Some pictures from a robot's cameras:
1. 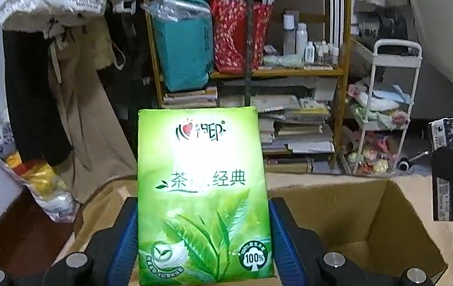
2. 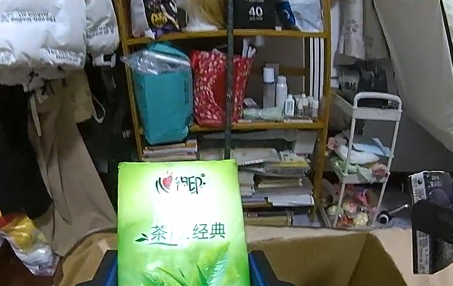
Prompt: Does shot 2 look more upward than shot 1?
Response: Yes

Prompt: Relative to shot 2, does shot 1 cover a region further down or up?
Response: Down

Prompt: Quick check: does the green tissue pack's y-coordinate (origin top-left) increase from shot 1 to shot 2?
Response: Yes

